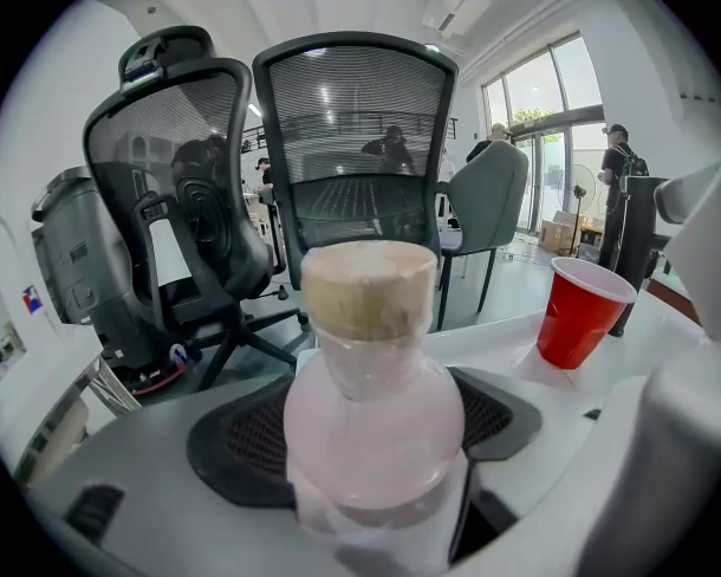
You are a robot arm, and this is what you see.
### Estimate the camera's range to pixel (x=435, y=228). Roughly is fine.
Around 20 in

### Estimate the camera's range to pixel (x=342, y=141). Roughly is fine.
Around 14 in

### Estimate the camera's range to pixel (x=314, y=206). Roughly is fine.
Around 17 in

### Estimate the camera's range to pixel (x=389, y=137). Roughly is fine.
Around 14 in

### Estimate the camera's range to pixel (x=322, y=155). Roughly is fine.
Around 14 in

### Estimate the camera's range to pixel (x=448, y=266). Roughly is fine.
Around 27 in

